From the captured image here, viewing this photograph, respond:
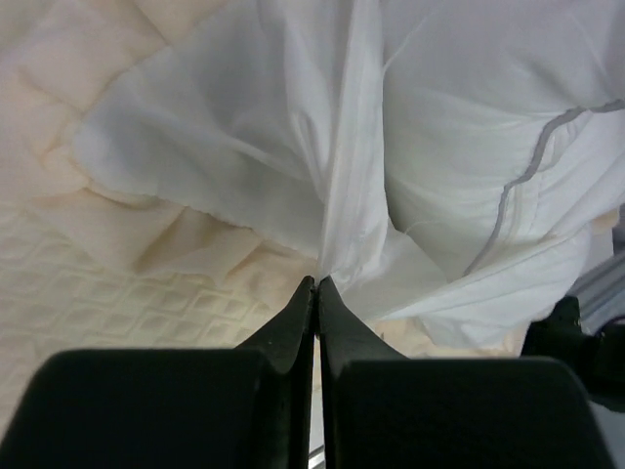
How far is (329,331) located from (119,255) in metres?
0.128

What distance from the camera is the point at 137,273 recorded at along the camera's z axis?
0.182 m

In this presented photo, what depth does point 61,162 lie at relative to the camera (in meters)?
0.164

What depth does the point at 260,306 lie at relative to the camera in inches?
8.34

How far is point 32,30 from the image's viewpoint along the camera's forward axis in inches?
6.08

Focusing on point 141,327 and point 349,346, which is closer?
point 349,346

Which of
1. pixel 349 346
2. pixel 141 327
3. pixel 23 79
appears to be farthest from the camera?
pixel 141 327

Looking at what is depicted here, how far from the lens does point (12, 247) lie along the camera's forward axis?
0.541ft

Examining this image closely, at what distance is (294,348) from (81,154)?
140 mm

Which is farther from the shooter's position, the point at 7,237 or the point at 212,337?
the point at 212,337

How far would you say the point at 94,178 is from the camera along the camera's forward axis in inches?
6.59

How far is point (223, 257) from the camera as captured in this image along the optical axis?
0.197 metres

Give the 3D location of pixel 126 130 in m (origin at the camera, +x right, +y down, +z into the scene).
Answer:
(-0.085, -0.047, 0.168)

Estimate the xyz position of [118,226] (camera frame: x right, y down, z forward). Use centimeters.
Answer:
(-9.2, -0.5, 17.5)

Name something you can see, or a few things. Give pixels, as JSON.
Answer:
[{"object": "pillow", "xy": [488, 88]}]

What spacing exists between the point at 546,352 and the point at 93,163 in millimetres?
509

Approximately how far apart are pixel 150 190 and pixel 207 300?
0.062m

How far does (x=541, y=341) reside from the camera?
0.472 meters
